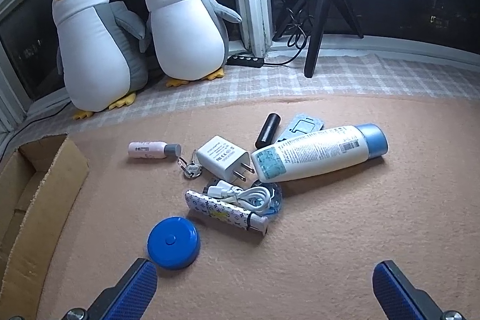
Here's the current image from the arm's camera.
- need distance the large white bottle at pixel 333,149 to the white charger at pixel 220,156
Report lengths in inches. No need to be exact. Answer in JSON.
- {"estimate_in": 4}
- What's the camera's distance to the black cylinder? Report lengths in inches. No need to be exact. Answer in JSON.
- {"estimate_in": 11}
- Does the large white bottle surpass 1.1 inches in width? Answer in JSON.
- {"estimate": true}
